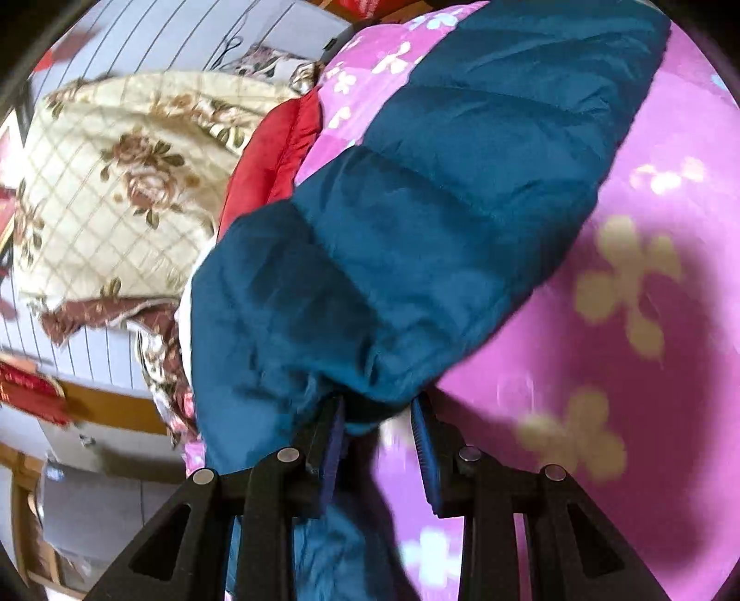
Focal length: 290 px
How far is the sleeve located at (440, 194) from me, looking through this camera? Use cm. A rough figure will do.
11 centimeters

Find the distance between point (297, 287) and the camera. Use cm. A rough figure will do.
13 centimeters

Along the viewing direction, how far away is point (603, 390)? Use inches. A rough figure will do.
3 inches

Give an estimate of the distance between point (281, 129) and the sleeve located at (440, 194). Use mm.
386 millimeters

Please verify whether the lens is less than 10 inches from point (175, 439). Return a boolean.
false

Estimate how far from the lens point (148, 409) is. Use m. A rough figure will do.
1.06 meters

